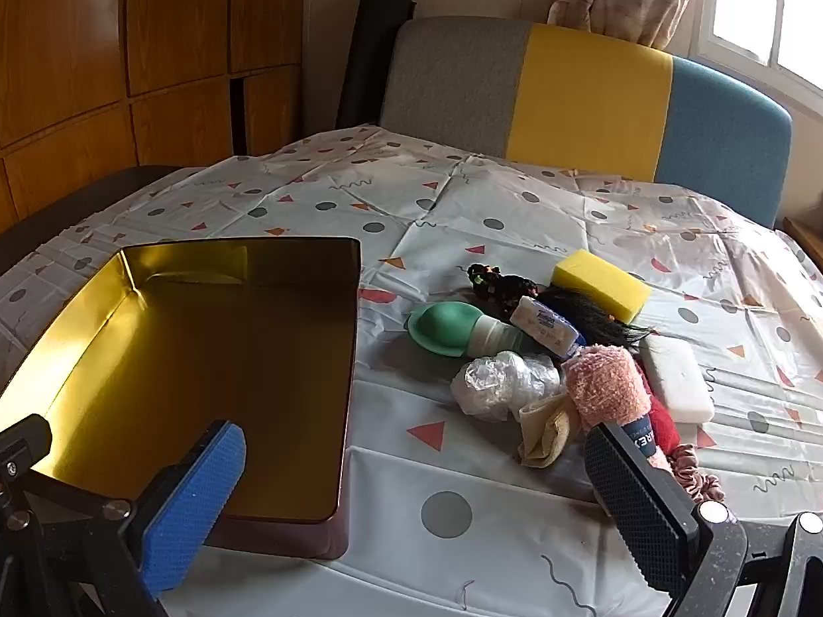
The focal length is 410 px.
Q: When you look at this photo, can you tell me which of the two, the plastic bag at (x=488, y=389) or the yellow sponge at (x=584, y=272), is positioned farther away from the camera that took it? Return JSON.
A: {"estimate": "yellow sponge"}
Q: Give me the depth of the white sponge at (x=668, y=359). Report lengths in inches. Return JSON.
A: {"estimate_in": 12.9}
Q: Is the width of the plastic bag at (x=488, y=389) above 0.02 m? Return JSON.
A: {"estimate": true}
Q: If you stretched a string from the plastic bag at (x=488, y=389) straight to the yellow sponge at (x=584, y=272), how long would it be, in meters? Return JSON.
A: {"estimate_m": 0.222}
